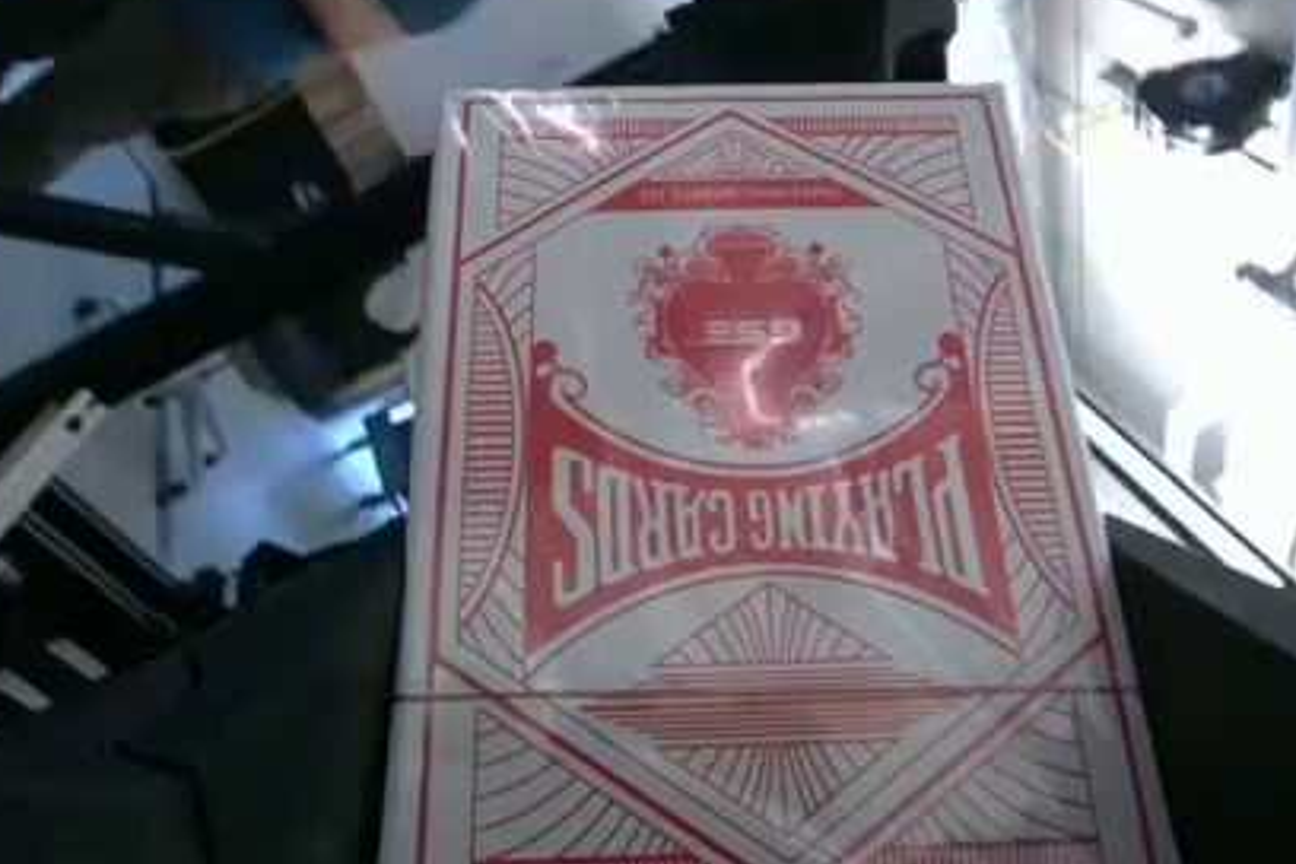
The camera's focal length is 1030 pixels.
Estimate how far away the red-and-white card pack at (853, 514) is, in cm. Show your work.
Actual size: about 6.3 cm
Endpoints: (414, 514), (1094, 514)
Size in pixels = 1094 - 414 = 680 px
Depth = focal length * actual size / size in pixels = 1030 * 6.3 / 680 = 9.5 cm
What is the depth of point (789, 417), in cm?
9.9
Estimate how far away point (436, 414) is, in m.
0.099
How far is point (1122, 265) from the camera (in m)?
3.338
